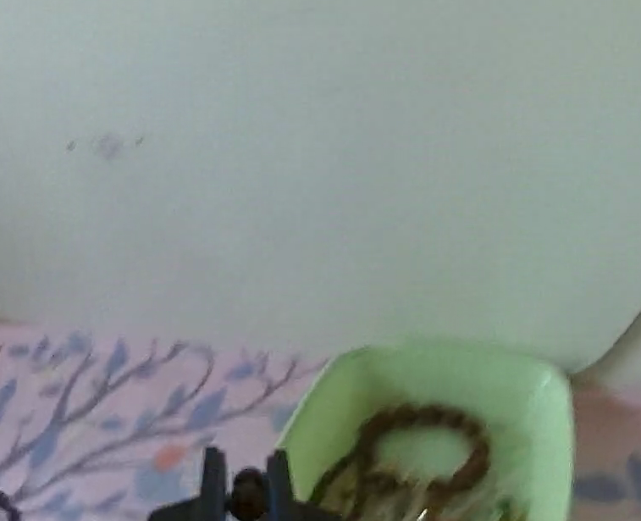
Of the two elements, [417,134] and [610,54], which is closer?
[610,54]

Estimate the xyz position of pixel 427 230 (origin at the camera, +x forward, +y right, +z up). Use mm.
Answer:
(340, 70, 21)

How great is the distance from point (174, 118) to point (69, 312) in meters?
0.303

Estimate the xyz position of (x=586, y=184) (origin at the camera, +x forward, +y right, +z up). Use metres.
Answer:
(0.282, 0.159, 0.050)

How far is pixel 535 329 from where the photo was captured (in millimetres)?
343

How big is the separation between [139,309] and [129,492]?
20.1cm

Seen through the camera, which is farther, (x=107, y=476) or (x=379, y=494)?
(x=107, y=476)

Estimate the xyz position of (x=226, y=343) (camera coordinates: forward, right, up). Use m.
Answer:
(0.473, -0.087, -0.076)

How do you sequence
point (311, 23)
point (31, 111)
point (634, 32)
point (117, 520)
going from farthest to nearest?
1. point (31, 111)
2. point (117, 520)
3. point (311, 23)
4. point (634, 32)

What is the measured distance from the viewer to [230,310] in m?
0.448

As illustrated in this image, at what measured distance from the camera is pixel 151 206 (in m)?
0.415

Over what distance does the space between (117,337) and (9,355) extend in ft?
0.535

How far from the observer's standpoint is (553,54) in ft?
0.833

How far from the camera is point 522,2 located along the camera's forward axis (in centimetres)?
24.5

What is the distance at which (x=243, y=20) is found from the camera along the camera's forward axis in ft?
1.005

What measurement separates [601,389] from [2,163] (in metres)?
0.571

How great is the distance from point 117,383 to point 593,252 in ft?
1.402

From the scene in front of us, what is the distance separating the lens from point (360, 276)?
1.246 feet

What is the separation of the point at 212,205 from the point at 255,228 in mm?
38

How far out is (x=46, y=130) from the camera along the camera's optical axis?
1.342 ft

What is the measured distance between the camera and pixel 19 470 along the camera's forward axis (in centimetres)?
37.1

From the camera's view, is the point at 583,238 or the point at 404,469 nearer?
the point at 583,238

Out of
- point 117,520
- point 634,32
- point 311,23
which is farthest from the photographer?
point 117,520
